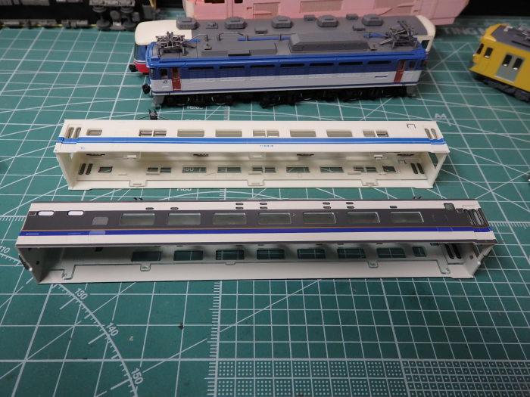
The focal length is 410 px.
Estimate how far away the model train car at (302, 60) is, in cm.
18.6
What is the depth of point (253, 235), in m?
0.12
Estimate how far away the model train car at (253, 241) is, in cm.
12.6
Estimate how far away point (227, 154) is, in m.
0.14
